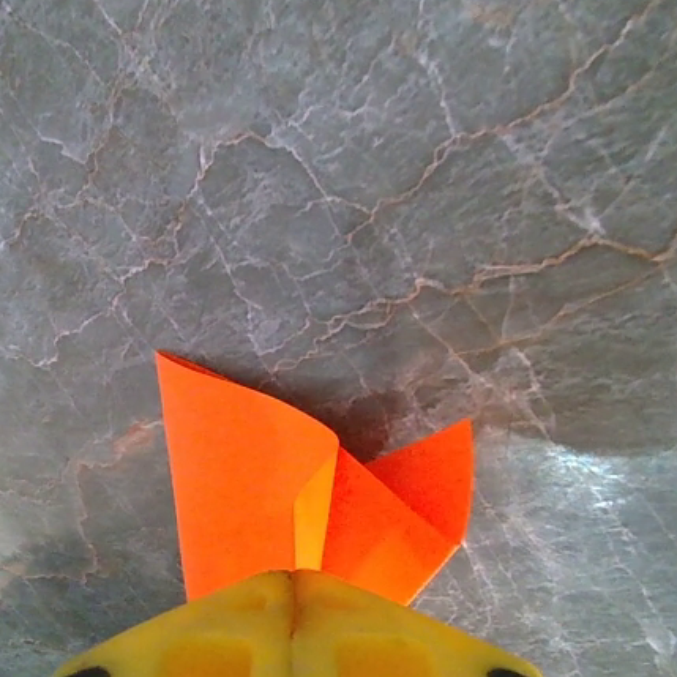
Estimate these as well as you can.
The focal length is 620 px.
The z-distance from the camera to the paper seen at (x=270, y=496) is 13.6 centimetres.
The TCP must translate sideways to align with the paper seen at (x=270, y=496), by 0.6 centimetres to the left.
